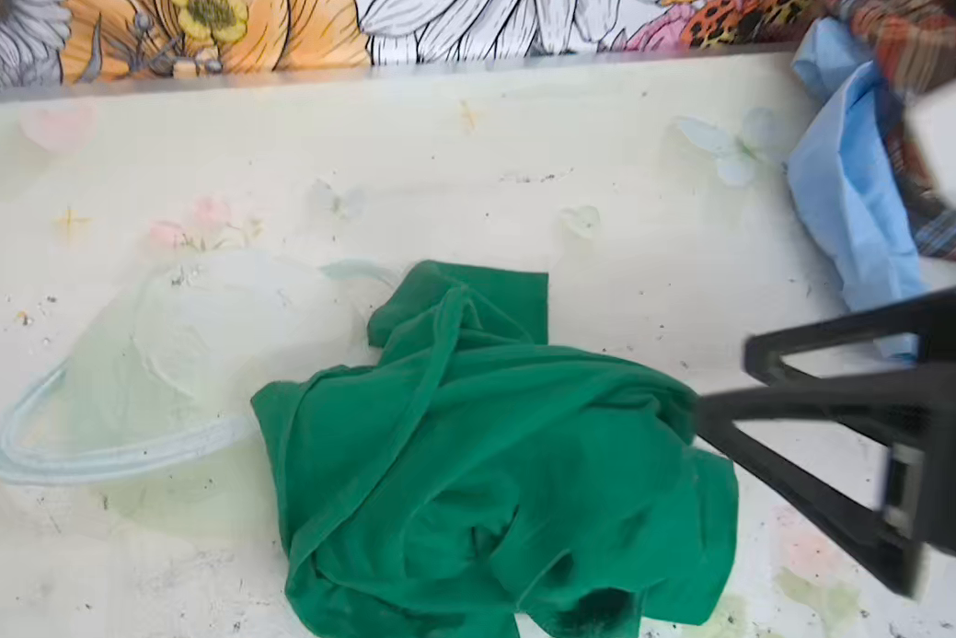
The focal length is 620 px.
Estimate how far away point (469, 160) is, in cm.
51.7
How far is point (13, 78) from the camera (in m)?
0.530
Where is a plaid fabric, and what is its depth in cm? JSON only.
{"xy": [943, 21], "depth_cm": 49.6}
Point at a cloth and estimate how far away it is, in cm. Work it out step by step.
Position in the image: (496, 477)
Edge pixels: (288, 561), (687, 388)
Size in the image = sqrt((687 - 288)**2 + (561 - 388)**2) = 435 px
Real size ~ 20.5 cm
Distance = focal length * real size / size in the image = 620 * 20.5 / 435 = 29.2 cm
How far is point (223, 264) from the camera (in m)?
0.446
